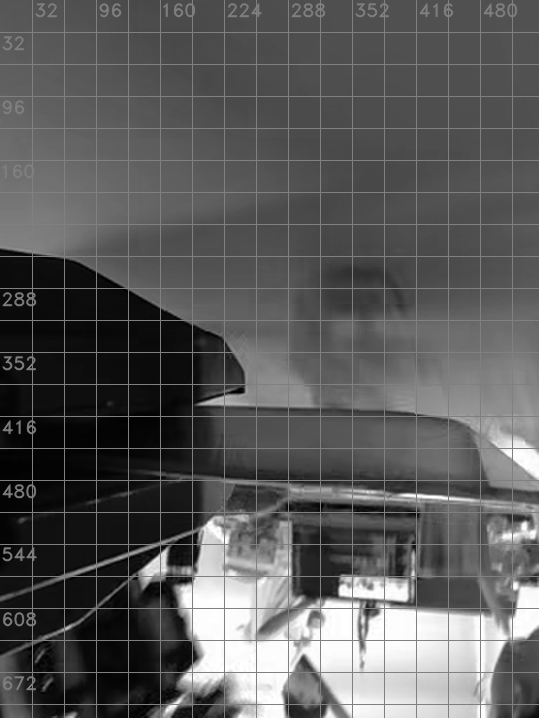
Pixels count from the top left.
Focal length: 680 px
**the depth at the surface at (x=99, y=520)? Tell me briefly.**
The depth of the surface at (x=99, y=520) is 0.062 m.

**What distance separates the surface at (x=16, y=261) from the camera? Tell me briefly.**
The surface at (x=16, y=261) lies at roughly 0.061 m from the camera.

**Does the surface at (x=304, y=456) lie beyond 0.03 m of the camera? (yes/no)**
yes

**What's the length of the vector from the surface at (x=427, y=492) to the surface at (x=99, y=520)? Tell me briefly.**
The real-world distance between the surface at (x=427, y=492) and the surface at (x=99, y=520) is approximately 0.030 m.

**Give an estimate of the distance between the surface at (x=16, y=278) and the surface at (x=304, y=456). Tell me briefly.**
The real-world distance between the surface at (x=16, y=278) and the surface at (x=304, y=456) is approximately 0.031 m.

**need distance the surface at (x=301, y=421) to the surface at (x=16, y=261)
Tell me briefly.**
As the crow flies, the surface at (x=301, y=421) to the surface at (x=16, y=261) is 0.031 m.

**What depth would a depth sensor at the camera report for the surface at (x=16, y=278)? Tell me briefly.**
The surface at (x=16, y=278) sits 0.061 m from the camera.

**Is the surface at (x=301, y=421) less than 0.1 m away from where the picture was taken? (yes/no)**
yes

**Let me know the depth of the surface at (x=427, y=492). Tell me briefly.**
From the viewpoint of this photo, the surface at (x=427, y=492) is 0.062 m away.

